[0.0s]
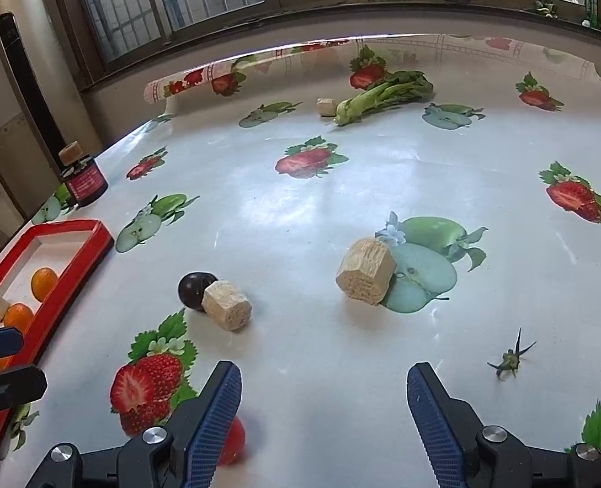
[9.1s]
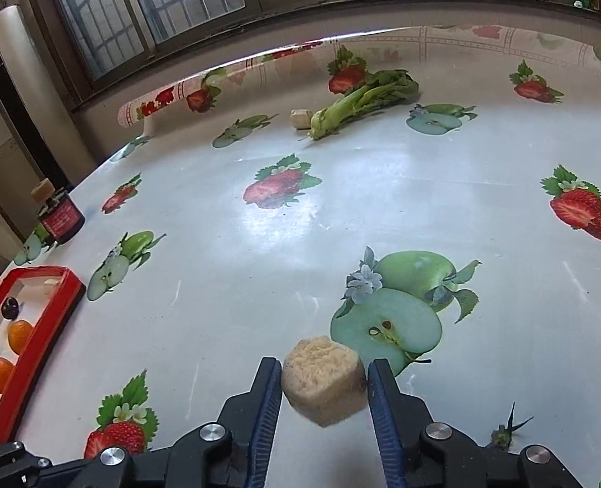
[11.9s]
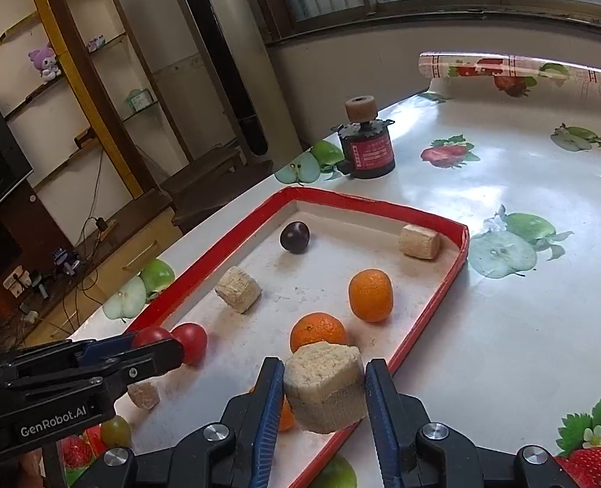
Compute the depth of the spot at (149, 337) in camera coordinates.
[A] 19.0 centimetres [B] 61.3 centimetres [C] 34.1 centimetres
A
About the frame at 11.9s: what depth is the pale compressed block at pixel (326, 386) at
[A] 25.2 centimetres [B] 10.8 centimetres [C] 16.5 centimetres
B
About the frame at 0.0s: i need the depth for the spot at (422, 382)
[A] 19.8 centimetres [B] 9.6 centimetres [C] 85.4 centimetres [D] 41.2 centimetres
B
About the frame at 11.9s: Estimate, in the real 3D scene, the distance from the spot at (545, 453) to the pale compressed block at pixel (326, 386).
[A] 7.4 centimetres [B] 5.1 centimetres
A
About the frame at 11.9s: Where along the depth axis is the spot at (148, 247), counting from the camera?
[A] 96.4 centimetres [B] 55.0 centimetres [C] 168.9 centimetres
C
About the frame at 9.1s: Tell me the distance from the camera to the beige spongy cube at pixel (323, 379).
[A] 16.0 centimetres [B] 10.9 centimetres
B
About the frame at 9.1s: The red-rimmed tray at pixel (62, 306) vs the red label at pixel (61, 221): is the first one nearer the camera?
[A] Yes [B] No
A
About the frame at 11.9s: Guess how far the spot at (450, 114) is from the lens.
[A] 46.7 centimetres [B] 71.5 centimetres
A
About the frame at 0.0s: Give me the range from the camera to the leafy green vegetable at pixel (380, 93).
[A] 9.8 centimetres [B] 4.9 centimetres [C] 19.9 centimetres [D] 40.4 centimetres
D
